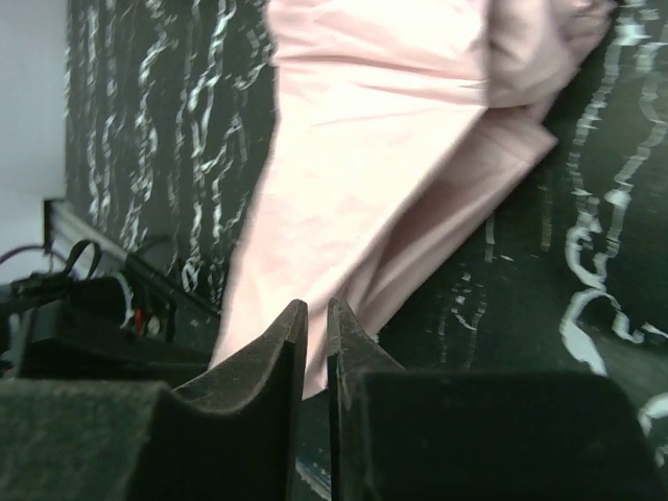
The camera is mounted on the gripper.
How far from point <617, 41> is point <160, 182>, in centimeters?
42.1 cm

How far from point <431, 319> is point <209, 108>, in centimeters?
27.7 cm

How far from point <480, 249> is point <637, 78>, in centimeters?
10.3 cm

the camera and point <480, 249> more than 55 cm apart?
nope

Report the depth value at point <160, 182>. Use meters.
0.481 m

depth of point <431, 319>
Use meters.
0.267 m

